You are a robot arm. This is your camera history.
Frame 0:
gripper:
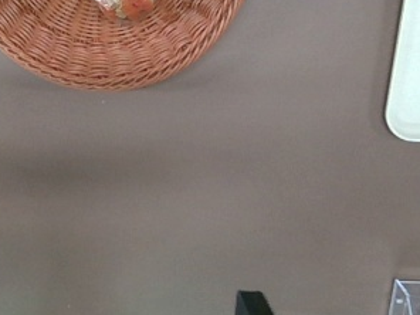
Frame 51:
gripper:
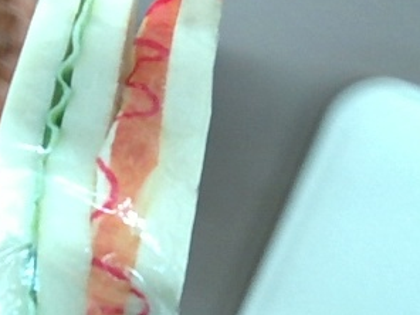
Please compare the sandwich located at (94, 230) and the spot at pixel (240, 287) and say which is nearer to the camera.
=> the sandwich located at (94, 230)
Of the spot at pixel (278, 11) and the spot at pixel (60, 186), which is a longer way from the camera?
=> the spot at pixel (278, 11)
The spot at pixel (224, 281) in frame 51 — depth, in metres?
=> approximately 0.387 m
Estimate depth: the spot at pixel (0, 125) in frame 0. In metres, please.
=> approximately 0.607 m
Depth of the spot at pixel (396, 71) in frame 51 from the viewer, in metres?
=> approximately 0.346 m
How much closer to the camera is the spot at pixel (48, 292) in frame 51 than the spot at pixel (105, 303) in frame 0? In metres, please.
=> 0.600 m
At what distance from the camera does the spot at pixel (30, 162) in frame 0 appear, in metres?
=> approximately 0.627 m
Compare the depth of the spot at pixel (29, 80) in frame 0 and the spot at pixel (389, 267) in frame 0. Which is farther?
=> the spot at pixel (389, 267) in frame 0
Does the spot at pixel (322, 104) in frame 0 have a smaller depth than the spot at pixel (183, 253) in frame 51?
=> no
